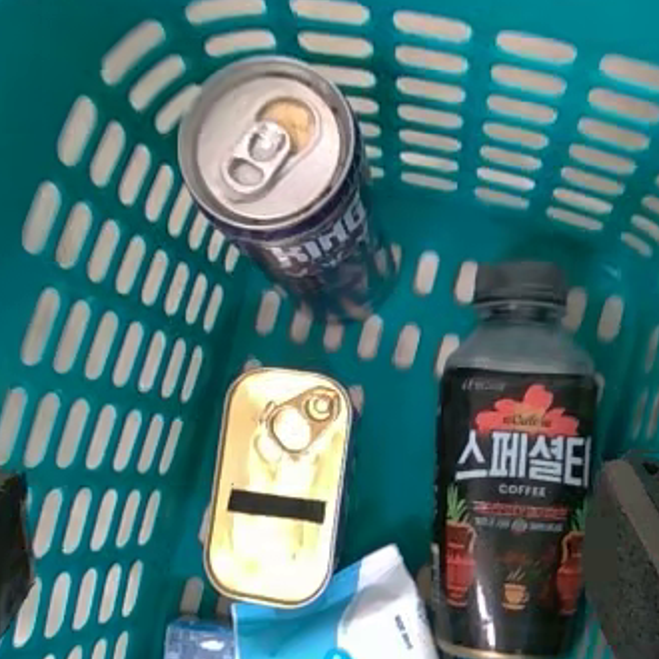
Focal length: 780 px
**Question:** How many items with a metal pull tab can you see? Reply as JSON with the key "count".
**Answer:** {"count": 2}

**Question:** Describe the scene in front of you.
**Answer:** I'm looking down into a teal plastic basket with rows of slots in its sides and base. It holds a tall dark drink can, a flat rectangular tin with a gold-coloured top, a coffee bottle with a black label, and a blue and white packet near the bottom edge. Dark parts, probably of my gripper, show at the left and right edges.

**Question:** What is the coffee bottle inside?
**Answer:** The coffee bottle is in a teal plastic basket.

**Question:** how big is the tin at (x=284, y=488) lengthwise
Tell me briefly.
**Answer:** Probably 0.100 m.

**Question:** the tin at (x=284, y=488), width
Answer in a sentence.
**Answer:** I'd estimate 0.055 m.

